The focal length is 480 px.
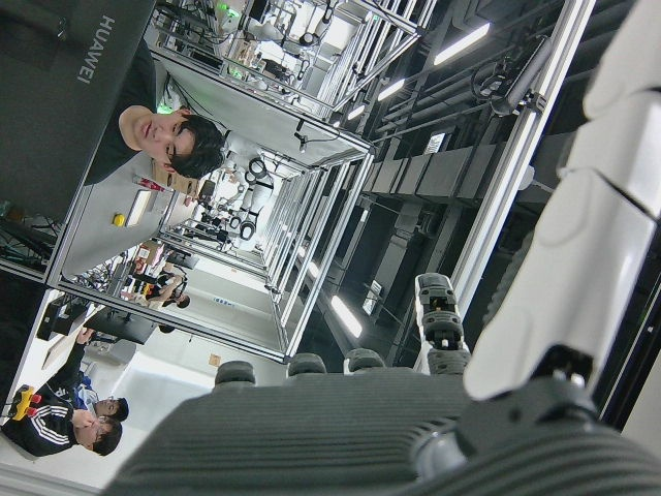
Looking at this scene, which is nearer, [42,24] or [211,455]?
[211,455]

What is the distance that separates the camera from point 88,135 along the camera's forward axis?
74.3 cm

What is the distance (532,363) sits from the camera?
77 mm

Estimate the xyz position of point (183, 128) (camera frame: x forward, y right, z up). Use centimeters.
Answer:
(134.7, -41.8, 34.5)

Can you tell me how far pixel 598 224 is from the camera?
8.5cm

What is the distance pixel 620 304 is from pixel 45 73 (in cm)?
84.8

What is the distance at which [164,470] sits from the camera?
0.084 meters

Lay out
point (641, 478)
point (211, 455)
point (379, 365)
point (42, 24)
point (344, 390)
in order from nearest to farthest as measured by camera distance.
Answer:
1. point (641, 478)
2. point (211, 455)
3. point (344, 390)
4. point (379, 365)
5. point (42, 24)

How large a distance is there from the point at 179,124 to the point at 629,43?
1382 mm

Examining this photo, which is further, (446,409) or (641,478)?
(446,409)

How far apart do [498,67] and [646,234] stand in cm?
63.6

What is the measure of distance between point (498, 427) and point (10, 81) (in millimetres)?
870

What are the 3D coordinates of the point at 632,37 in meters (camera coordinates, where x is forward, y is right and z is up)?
(0.092, 0.058, 0.041)

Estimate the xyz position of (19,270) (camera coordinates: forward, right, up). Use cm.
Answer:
(210.8, -138.2, -8.3)

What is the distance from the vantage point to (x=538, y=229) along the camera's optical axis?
0.307ft

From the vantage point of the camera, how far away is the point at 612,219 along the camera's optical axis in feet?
0.276

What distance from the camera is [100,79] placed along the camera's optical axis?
736mm

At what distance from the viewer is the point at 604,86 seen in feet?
0.305

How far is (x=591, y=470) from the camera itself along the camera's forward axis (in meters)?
0.065

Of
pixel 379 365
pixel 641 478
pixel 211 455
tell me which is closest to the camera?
pixel 641 478

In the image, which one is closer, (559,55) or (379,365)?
(379,365)

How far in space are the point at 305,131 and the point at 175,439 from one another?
8.113 feet

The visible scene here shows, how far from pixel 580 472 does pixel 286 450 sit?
0.158ft
